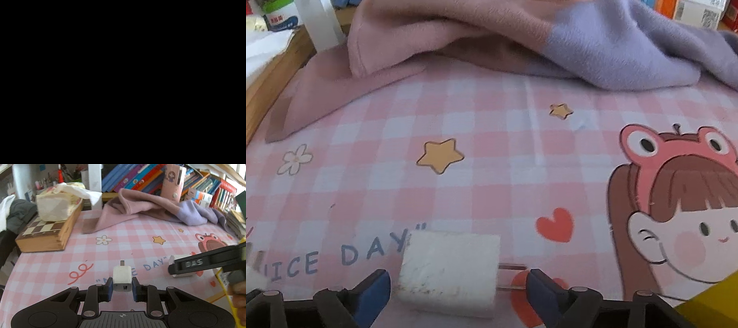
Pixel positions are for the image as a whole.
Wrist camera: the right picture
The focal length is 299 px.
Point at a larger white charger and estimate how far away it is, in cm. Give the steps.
Pixel: (450, 273)
Endpoints: (400, 270), (497, 277)
Size in pixels = sqrt((497 - 400)**2 + (277 - 270)**2) = 97 px
Real size ~ 4.5 cm
Distance from the camera = focal length * real size / size in pixels = 299 * 4.5 / 97 = 13.9 cm
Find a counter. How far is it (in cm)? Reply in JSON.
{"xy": [466, 106], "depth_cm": 25.0}
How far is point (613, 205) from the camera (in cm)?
18.2
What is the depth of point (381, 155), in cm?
23.3
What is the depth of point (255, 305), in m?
0.069
